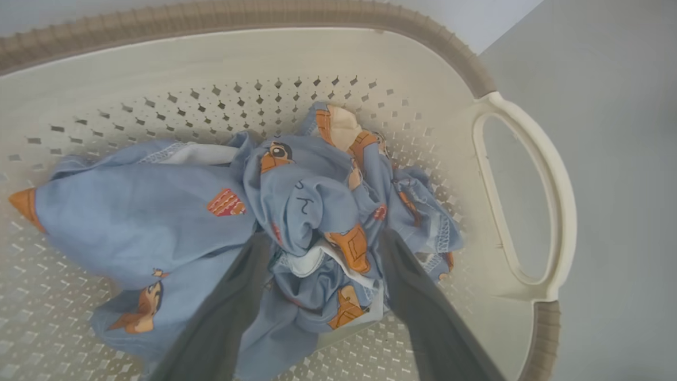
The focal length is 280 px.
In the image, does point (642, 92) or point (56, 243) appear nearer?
point (56, 243)

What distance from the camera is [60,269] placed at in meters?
0.163

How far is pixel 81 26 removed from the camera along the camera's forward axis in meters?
0.111

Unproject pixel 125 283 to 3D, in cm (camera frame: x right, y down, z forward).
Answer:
(-13.0, 5.7, 16.7)

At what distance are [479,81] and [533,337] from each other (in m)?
0.128

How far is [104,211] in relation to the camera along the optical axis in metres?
0.146

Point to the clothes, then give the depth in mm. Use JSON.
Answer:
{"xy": [138, 217], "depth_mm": 152}

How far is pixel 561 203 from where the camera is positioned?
0.123 meters

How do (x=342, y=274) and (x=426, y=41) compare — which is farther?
(x=342, y=274)

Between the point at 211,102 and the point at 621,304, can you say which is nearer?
the point at 211,102

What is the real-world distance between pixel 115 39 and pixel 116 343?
0.568ft

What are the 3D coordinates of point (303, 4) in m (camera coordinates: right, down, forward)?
(-0.017, -0.088, 0.132)

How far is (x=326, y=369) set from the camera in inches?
8.96

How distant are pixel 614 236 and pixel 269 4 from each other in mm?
393

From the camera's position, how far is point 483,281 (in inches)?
6.65

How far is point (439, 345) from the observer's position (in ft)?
0.210

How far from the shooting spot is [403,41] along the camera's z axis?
0.476 feet

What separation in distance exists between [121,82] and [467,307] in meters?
0.231
